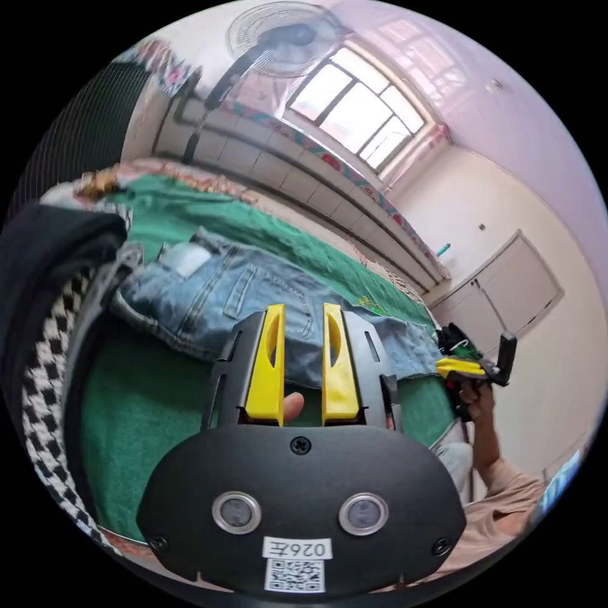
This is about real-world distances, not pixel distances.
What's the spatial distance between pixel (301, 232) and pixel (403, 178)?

I get 481.1 centimeters.

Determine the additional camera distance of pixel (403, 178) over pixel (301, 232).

Pixel (403, 178) sits 271.5 centimeters further back.

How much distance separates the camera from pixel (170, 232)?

Close to 40.2 centimeters.

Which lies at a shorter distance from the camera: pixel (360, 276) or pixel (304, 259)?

Pixel (304, 259) is nearer the lens.

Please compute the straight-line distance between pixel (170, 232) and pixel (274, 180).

I'd say 129.4 centimeters.

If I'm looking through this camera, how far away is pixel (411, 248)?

Maybe 222.8 centimeters.

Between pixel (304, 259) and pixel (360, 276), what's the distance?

About 34.6 centimeters apart.

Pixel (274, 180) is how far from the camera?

I'd say 131.8 centimeters.

